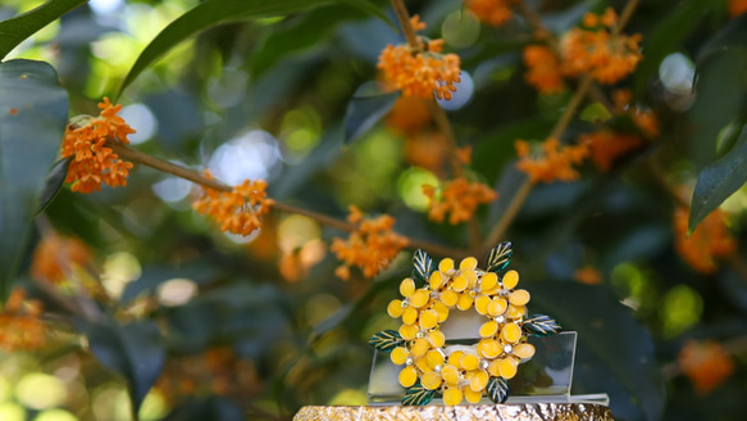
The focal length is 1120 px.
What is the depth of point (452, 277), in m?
0.309
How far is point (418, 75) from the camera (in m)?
0.332
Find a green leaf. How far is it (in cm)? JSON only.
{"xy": [128, 353], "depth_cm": 41.5}
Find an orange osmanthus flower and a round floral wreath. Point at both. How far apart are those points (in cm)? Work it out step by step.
Orange osmanthus flower: at (96, 150), depth ≈ 29.8 cm
Round floral wreath: at (460, 361), depth ≈ 29.9 cm
Difference across the image ≈ 11.2 cm
Depth difference = 29.9 - 29.8 = 0.1 cm
Total distance = √(difference across the image² + depth difference²) = √(11.2² + 0.1²) = 11.2 cm
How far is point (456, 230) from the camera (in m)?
0.494
